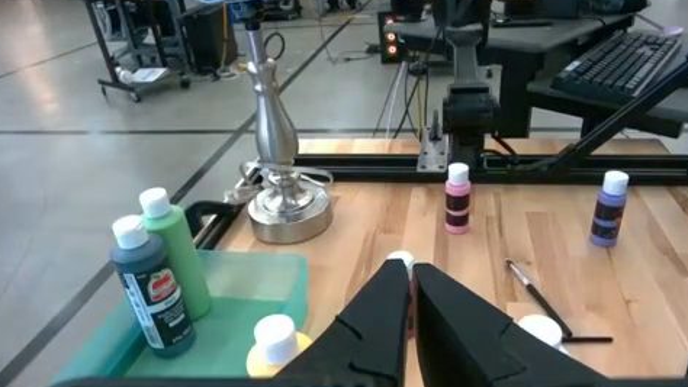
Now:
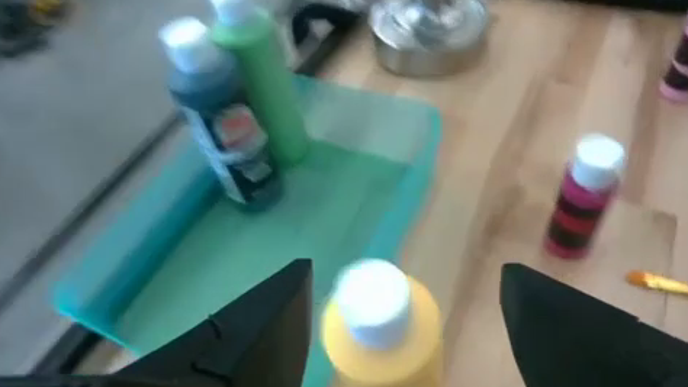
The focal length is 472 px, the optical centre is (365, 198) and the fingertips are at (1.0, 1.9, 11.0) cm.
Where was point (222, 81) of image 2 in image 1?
[152, 252]
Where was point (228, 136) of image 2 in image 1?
[155, 291]
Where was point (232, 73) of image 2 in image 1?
[161, 246]
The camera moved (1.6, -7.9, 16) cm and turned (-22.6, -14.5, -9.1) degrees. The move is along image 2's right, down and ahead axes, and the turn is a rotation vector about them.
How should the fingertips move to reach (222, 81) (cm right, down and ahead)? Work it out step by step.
Same point in image 1: (152, 252)
Lens distortion: small
Corrected for the turn = (152, 252) rotated by (22.6, 14.5, 9.1) degrees = (287, 40)
Shift in x = 287 − 222 = 65 px
Pixels from centre = 287 − 365 = -78 px
Depth = (focal length × move right − pixels from centre × move ahead) / shift = (472 × 1.6 − (-78) × 16) / 65 = (755.2 − (-1248)) / 65 = 2003.2 / 65 = 30.8 cm
Right of the camera = (x − centre x) × depth / focal length = (222 − 365) × 30.8 / 472 = -9.3 cm
Down from the camera = (y − centre y) × depth / focal length = (81 − 198) × 30.8 / 472 = -7.6 cm
From the fingertips = (right, down, depth) − fingertips = (-9.3, -7.6, 30.8) − (1.0, 1.9, 11.0) = (-10.3, -9.5, 19.8) cm
Would closing now pinch that exact spot? no
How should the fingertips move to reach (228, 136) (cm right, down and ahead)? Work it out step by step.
Same point in image 1: (155, 291)
Lens distortion: small
Corrected for the turn = (155, 291) rotated by (22.6, 14.5, 9.1) degrees = (289, 79)
Shift in x = 289 − 228 = 61 px
Pixels from centre = 289 − 365 = -76 px
Depth = (focal length × move right − pixels from centre × move ahead) / shift = (472 × 1.6 − (-76) × 16) / 61 = (755.2 − (-1216)) / 61 = 1971.2 / 61 = 32.3 cm
Right of the camera = (x − centre x) × depth / focal length = (228 − 365) × 32.3 / 472 = -9.4 cm
Down from the camera = (y − centre y) × depth / focal length = (136 − 198) × 32.3 / 472 = -4.2 cm
From the fingertips = (right, down, depth) − fingertips = (-9.4, -4.2, 32.3) − (1.0, 1.9, 11.0) = (-10.4, -6.1, 21.3) cm
Would closing now pinch that exact spot? no
